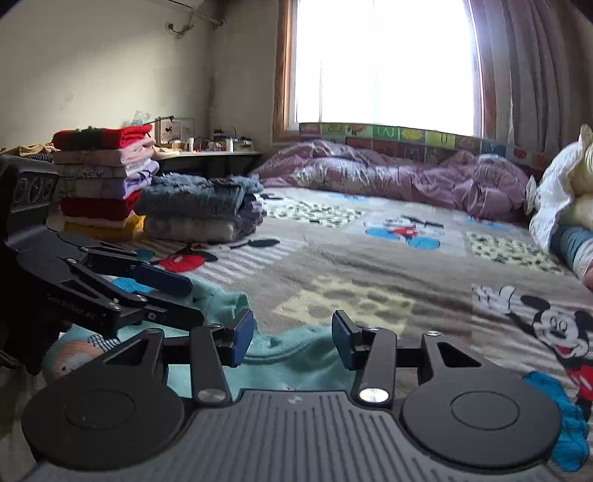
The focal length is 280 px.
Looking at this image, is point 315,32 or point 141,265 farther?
point 315,32

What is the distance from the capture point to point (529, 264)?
1.493 feet

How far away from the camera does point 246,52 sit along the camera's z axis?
1.81 meters

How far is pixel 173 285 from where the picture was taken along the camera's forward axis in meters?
0.22

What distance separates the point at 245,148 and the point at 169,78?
0.90m

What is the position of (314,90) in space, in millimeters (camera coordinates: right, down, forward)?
(155, -1124, 1717)

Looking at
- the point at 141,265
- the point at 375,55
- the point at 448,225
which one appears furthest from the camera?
the point at 375,55

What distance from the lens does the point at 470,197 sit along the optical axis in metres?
1.04

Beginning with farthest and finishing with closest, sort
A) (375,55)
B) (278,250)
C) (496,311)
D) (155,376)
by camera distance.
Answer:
(375,55) → (278,250) → (496,311) → (155,376)

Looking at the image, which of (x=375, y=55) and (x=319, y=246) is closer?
(x=319, y=246)

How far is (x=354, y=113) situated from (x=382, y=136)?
0.28 m

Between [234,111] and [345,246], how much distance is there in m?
1.95

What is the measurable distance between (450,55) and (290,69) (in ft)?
3.75

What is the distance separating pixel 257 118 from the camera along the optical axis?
192.7cm

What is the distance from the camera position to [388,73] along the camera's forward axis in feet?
4.71

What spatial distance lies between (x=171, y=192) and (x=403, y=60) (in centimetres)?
169.5

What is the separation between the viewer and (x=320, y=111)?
172.1cm

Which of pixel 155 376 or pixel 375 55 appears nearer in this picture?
pixel 155 376

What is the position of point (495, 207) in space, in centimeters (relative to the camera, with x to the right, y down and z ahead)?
(86.5, -18.2, 93.7)

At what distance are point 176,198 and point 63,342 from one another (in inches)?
15.04

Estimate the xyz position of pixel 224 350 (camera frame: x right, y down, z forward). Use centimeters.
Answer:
(-2.4, 3.5, 8.9)

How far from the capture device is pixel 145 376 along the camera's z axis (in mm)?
58

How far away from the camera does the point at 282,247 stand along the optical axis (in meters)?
0.50
